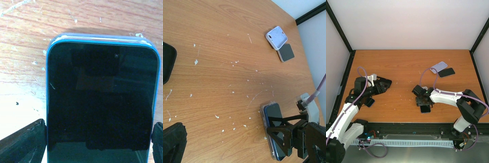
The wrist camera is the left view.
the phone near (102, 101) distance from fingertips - 2cm.
